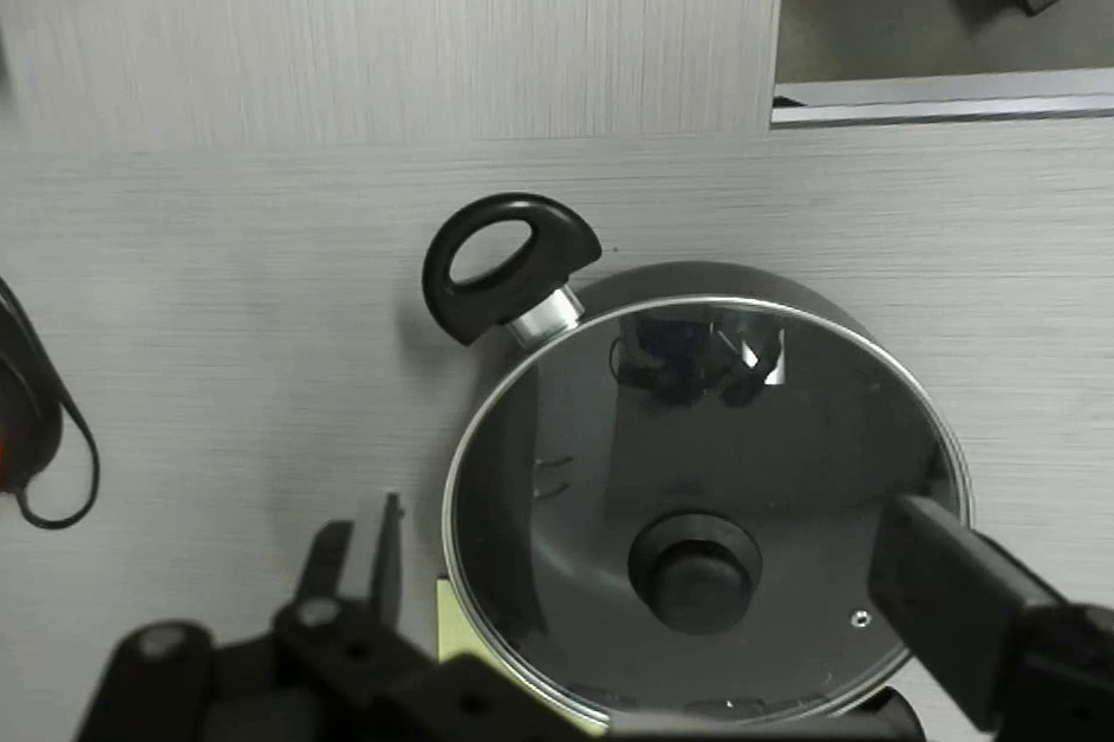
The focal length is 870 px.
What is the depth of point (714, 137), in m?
0.468
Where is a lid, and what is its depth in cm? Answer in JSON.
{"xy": [691, 447], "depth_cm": 47.2}
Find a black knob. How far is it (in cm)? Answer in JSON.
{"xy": [691, 562], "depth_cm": 39.1}
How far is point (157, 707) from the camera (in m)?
0.096
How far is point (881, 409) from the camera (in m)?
0.406
